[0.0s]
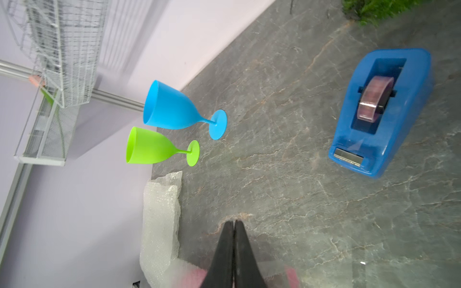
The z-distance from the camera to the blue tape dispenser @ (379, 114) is 153 millimetres.
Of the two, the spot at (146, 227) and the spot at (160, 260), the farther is the spot at (146, 227).
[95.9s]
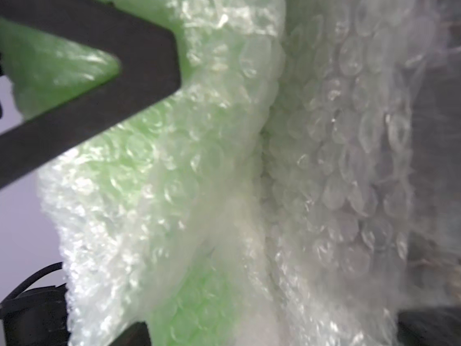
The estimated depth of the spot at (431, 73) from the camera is 69 millimetres.
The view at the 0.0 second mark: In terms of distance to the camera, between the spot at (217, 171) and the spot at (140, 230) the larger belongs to the spot at (140, 230).
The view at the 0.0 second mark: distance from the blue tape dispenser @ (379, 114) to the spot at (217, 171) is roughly 305 millimetres
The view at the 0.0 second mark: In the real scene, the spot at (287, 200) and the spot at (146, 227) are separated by 623 millimetres, point to point.
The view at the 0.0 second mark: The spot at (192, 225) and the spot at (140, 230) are 444 millimetres apart.
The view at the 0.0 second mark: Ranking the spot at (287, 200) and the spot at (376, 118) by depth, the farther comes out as the spot at (287, 200).
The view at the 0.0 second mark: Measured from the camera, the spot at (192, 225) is 428 millimetres away.
